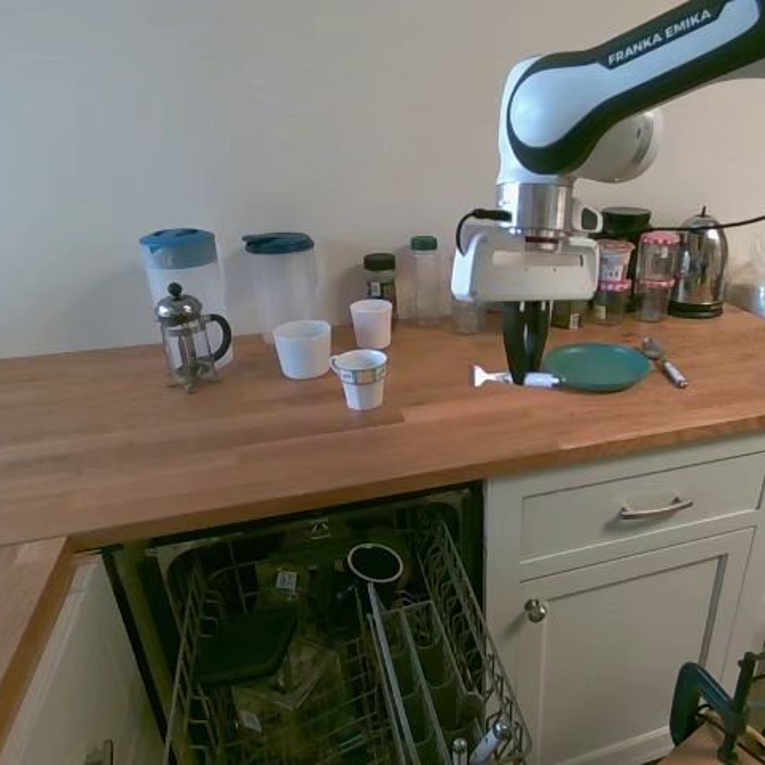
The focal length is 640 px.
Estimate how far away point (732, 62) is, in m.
0.48
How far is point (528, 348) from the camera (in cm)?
74.1
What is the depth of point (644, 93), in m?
0.51
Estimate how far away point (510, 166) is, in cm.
68.5
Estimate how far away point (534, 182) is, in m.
0.67
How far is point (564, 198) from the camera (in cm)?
68.8
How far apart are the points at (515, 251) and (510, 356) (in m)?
0.12
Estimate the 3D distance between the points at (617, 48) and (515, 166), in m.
0.18
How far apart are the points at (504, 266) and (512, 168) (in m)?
0.11
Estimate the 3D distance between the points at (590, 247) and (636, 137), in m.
0.17
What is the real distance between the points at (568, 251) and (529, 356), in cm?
13.0
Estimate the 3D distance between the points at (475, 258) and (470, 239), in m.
0.02
